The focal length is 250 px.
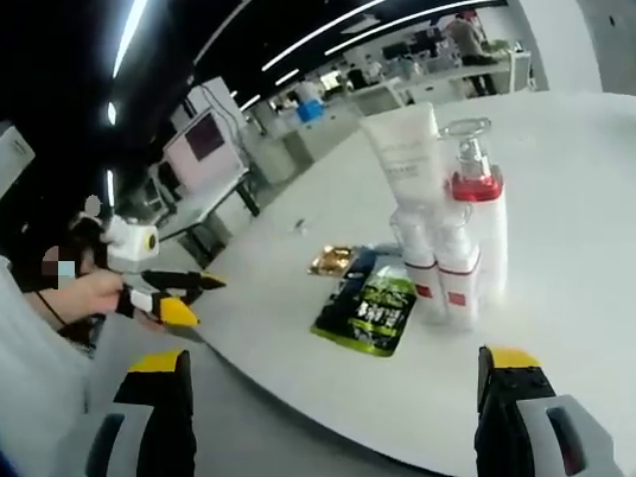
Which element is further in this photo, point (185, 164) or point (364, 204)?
point (185, 164)

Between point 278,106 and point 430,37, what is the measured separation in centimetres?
324.5

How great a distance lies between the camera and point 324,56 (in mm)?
3794

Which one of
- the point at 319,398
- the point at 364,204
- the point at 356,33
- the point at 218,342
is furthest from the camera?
the point at 356,33

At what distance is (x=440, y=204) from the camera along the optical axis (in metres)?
0.162

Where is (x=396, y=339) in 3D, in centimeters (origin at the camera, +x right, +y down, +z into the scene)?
(7.6, 10.0, 22.4)

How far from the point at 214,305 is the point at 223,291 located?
37 mm

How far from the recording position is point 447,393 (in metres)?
0.156

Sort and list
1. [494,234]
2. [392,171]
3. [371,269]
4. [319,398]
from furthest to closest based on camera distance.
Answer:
[371,269], [319,398], [392,171], [494,234]

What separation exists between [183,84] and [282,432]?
2.374ft

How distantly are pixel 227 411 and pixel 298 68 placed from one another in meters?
5.130

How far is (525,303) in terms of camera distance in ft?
0.565

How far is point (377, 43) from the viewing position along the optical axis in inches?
134.40

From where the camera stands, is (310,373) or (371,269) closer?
(310,373)

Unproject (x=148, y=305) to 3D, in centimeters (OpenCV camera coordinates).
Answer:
(-20.6, 7.9, 24.7)

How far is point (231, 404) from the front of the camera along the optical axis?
0.249 metres

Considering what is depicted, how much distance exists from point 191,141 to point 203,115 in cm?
11.8

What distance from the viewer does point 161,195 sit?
134.9 centimetres

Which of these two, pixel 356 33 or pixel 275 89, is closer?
pixel 356 33

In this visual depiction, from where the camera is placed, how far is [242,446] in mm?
192

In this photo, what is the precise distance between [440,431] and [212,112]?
0.852 metres

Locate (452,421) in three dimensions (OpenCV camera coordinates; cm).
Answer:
(10.1, 14.1, 13.4)

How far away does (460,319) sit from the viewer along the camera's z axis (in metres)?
0.185
